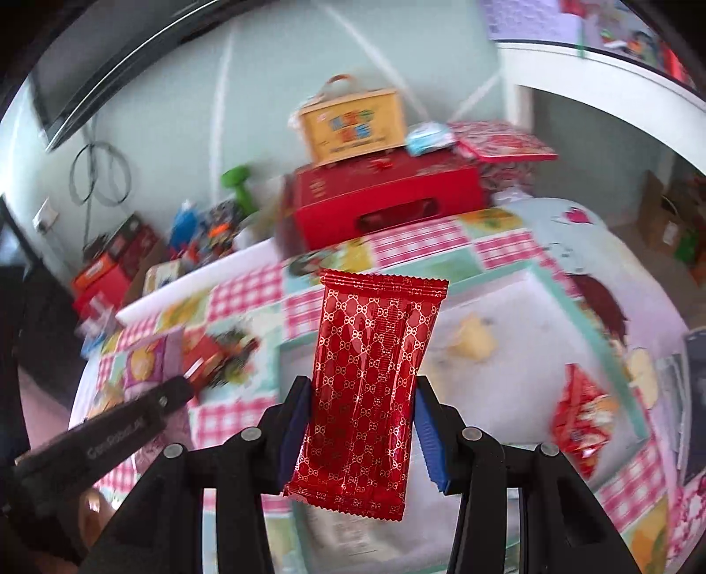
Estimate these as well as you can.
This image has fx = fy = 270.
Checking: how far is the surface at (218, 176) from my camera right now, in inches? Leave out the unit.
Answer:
21.9
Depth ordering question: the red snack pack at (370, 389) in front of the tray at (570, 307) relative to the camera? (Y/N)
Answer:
Y.
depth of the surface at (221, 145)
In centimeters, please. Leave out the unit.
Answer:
50.0
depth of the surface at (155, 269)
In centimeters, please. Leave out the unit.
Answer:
50.6
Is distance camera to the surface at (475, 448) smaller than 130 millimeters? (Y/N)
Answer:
Y.
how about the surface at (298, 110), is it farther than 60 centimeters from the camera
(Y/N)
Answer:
N.
